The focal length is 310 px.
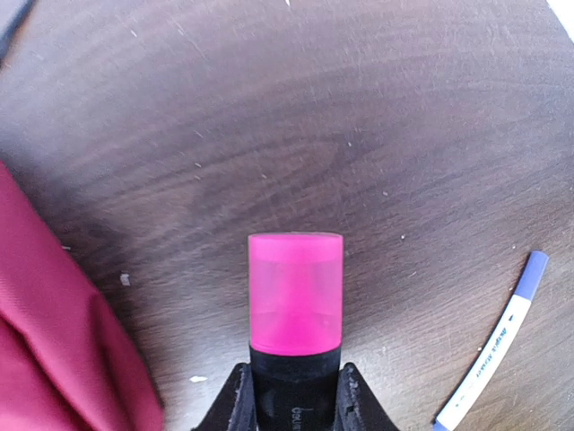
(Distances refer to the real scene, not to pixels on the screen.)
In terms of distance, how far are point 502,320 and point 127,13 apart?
32.2 centimetres

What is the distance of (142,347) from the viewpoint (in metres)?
0.147

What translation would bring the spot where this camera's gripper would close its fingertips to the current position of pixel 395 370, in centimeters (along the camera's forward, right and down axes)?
(5.1, 5.4, 3.0)

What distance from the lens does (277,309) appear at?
0.253 feet

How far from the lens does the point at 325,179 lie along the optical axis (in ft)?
0.503

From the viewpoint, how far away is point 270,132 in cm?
15.6

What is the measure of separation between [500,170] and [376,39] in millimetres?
110

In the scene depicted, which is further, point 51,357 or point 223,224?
point 223,224

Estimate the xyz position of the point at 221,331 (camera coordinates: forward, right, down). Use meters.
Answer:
(0.147, -0.036, 0.061)

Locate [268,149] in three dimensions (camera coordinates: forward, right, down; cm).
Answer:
(15.5, -1.2, -3.3)

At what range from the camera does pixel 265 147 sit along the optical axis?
0.510 ft

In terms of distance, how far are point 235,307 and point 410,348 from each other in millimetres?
96

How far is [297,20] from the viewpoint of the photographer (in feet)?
0.535

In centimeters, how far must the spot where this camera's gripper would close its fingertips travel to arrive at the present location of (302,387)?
1.6

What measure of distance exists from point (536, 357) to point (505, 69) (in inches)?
7.71

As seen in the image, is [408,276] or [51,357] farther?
[408,276]

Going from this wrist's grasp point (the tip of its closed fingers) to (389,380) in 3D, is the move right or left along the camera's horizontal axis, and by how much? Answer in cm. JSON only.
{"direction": "right", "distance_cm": 5.2}

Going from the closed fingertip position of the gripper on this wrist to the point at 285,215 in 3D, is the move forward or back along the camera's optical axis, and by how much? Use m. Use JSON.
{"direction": "forward", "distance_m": 0.060}

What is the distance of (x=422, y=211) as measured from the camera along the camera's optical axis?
5.92 inches

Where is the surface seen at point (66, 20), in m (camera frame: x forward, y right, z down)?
(0.171, -0.190, -0.163)

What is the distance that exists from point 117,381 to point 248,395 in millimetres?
82

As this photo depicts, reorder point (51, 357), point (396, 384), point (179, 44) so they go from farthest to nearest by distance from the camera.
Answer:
1. point (179, 44)
2. point (396, 384)
3. point (51, 357)

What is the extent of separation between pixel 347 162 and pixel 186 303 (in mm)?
112

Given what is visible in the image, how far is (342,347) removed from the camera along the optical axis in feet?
0.476

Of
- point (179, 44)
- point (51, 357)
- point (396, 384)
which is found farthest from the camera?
point (179, 44)

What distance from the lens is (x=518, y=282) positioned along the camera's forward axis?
14.4 centimetres

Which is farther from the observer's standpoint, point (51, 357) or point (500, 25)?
point (500, 25)
